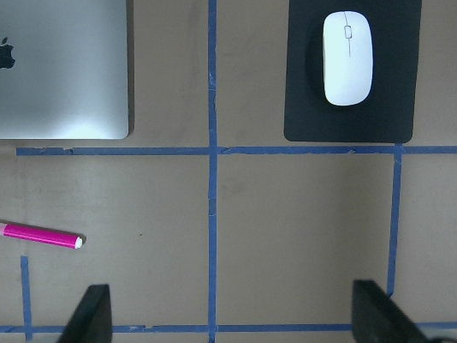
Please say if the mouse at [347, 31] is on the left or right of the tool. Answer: right
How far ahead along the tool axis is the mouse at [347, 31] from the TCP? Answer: 32.2 cm
